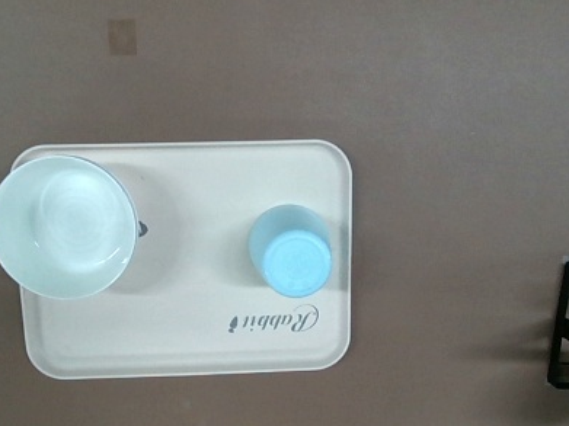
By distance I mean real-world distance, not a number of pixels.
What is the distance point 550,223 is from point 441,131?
142 millimetres

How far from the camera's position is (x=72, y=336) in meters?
0.521

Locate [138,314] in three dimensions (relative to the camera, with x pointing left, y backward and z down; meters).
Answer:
(0.138, -0.524, 0.096)

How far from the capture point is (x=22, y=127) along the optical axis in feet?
1.615

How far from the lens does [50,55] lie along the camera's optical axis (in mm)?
486

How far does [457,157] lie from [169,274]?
0.289 m

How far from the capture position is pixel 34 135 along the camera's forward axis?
494 millimetres

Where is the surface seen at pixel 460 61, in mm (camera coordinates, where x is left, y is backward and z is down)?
(-158, -518, -136)

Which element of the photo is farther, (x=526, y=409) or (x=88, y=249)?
(x=526, y=409)

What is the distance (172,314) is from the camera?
527mm

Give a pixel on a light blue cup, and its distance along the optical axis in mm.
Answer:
(291, 250), 441 mm

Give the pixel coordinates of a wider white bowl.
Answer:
(61, 227)

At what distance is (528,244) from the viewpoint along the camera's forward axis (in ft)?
1.804

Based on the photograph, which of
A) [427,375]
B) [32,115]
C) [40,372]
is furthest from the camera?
[427,375]

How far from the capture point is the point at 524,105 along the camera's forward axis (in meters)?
0.529

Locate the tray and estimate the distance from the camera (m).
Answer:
(191,335), 0.532 m

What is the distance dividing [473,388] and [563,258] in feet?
0.515

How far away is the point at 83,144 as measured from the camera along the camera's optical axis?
49.9 centimetres

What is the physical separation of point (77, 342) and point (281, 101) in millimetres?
295

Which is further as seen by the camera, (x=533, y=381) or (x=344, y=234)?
(x=533, y=381)
